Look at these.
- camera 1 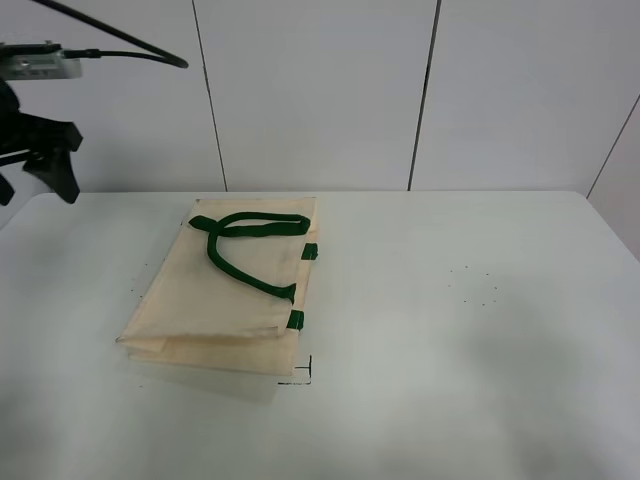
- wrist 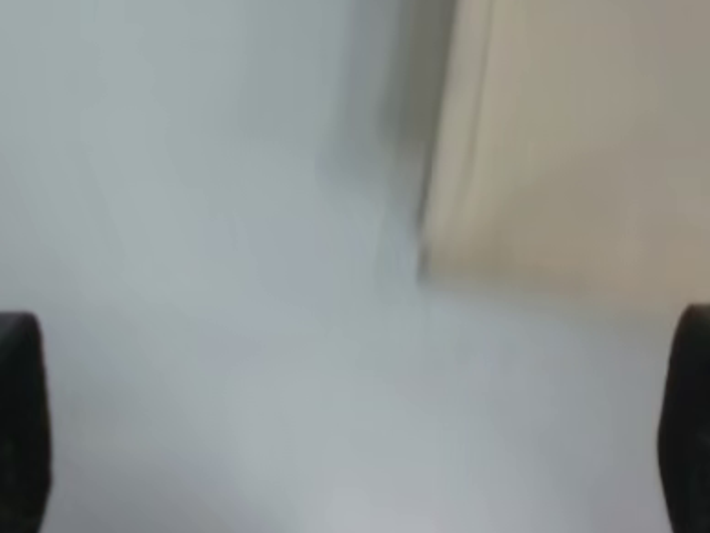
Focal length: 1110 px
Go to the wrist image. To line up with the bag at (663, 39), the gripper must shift right.
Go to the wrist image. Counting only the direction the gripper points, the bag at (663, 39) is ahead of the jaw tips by 0.203 m.
